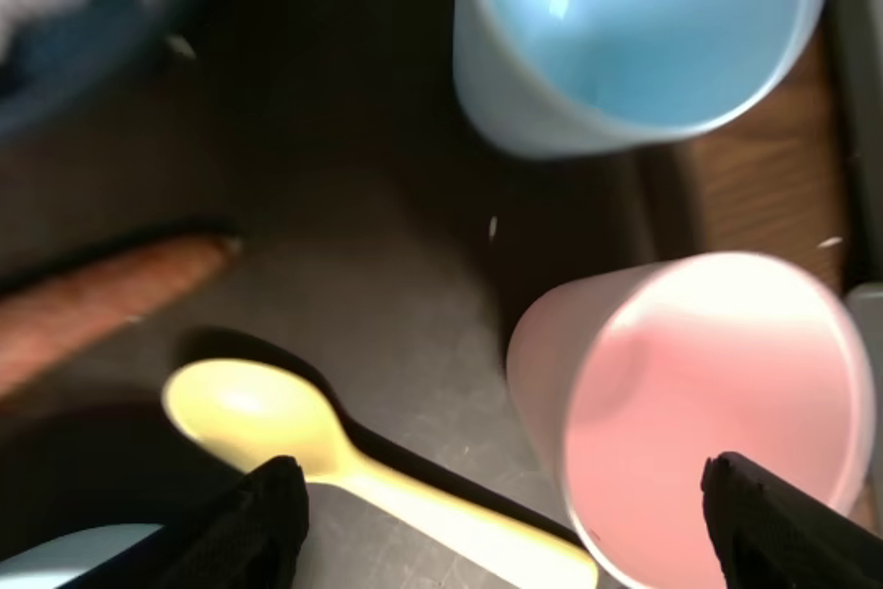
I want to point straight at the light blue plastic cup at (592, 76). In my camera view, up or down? Up
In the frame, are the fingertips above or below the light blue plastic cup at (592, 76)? Below
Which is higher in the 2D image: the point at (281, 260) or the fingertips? The point at (281, 260)
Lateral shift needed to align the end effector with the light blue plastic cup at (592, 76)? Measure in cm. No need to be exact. 3 cm to the right
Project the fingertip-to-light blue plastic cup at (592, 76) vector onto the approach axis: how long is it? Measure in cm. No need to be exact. 13 cm
